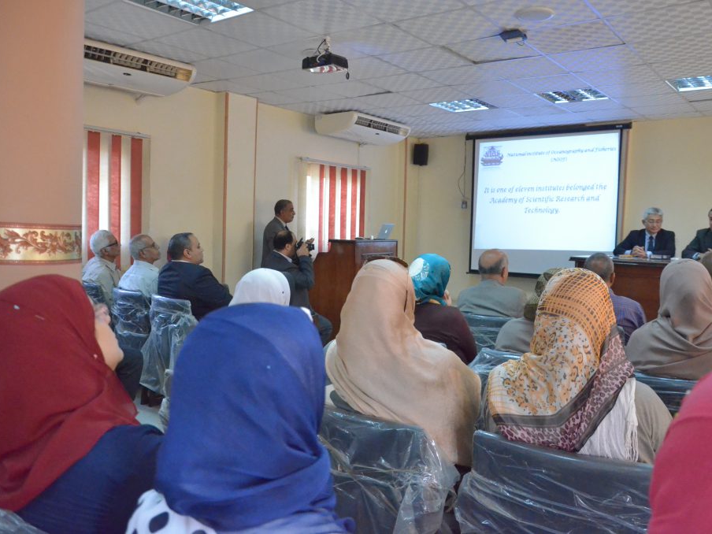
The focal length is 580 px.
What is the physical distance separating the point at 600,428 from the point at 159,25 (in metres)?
4.21

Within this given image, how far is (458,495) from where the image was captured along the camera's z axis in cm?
151

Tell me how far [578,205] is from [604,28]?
3.69 meters

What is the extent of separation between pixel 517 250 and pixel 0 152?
6.79 metres

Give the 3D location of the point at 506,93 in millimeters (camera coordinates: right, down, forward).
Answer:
(1567, -1812, 6012)

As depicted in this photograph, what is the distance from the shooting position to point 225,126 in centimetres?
640

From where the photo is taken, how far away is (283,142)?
7102mm

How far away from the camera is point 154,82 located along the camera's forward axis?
5.25 meters

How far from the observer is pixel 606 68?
16.4ft

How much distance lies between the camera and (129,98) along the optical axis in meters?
5.67

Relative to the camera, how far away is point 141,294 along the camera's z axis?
12.7ft

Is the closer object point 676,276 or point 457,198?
point 676,276

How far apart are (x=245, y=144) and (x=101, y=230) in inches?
87.1

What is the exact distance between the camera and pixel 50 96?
2.51 metres

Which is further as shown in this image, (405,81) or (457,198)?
(457,198)

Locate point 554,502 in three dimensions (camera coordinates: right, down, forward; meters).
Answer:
(0.47, 0.55, 1.35)

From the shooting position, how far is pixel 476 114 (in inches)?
280

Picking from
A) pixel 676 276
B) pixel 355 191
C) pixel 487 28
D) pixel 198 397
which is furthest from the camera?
pixel 355 191

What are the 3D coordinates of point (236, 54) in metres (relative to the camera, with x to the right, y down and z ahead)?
(-1.02, -1.82, 5.00)

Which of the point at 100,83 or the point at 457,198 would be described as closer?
the point at 100,83

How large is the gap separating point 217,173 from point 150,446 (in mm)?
5639

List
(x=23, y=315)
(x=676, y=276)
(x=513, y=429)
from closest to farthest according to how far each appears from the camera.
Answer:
(x=23, y=315) → (x=513, y=429) → (x=676, y=276)

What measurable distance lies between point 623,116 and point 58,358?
7.19 meters
